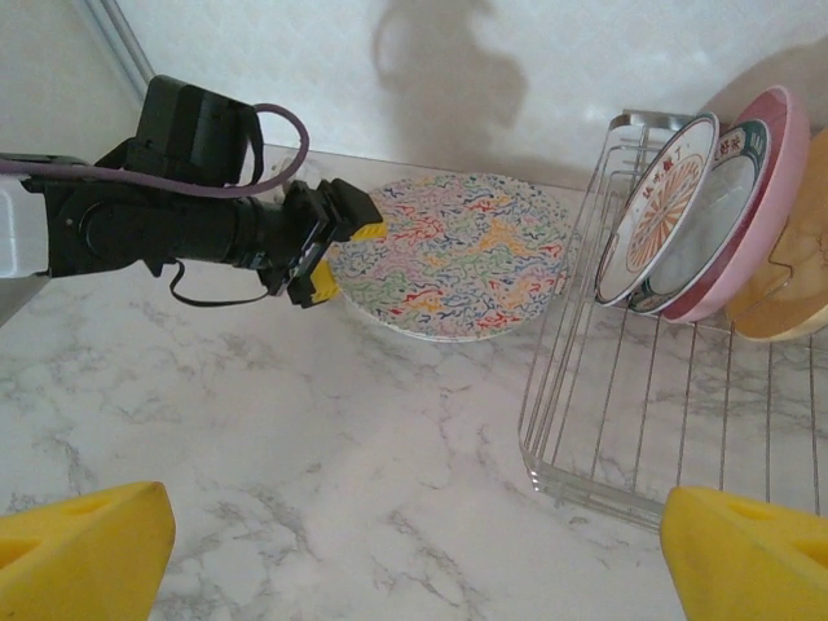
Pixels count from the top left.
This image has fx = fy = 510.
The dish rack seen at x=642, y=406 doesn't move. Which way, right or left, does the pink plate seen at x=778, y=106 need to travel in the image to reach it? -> Left
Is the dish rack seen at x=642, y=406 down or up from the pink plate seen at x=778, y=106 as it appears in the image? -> Down
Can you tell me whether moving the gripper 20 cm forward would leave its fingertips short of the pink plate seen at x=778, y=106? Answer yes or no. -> Yes
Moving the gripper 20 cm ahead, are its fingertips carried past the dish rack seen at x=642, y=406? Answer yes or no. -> No
